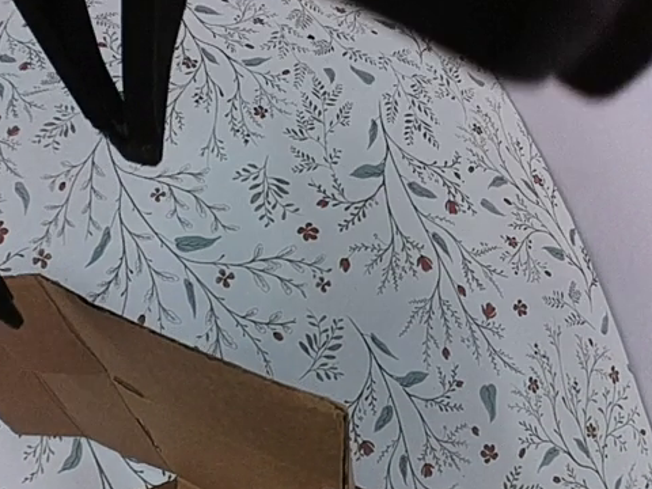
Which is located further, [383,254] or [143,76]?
[383,254]

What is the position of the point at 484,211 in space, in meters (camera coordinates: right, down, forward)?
(0.159, -0.035, 0.448)

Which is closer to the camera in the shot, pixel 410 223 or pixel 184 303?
pixel 184 303

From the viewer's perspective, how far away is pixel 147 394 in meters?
0.147

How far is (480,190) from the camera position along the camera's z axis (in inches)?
18.04

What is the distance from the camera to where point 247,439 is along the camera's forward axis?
13.1 cm

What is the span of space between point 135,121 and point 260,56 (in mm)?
368

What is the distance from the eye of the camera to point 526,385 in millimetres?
375

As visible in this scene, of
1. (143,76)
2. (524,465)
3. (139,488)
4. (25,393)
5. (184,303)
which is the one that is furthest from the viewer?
(524,465)

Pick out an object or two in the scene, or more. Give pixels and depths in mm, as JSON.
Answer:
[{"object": "box", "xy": [213, 450], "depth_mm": 156}]

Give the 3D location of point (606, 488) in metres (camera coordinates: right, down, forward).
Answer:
(0.277, 0.237, 0.353)

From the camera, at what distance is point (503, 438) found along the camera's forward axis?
0.345 m

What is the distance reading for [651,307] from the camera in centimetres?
40.9

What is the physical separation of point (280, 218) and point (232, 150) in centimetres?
7.5

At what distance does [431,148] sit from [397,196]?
0.268 feet

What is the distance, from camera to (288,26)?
1.580 ft

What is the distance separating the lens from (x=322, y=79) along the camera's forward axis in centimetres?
45.8

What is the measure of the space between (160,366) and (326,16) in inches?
19.52
